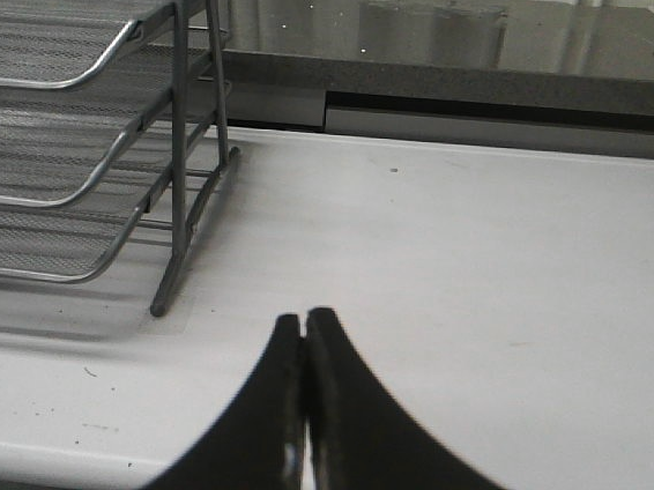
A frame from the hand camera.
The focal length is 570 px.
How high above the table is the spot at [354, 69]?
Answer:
The spot at [354, 69] is 8.1 cm above the table.
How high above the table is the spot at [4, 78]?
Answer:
The spot at [4, 78] is 15.9 cm above the table.
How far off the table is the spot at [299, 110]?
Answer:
Measured up from the table, the spot at [299, 110] is at 2.4 cm.
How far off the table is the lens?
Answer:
The camera is 25.7 cm above the table.
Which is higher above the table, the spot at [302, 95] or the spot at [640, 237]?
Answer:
The one that's higher is the spot at [302, 95].
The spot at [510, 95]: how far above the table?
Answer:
Measured up from the table, the spot at [510, 95] is at 6.6 cm.
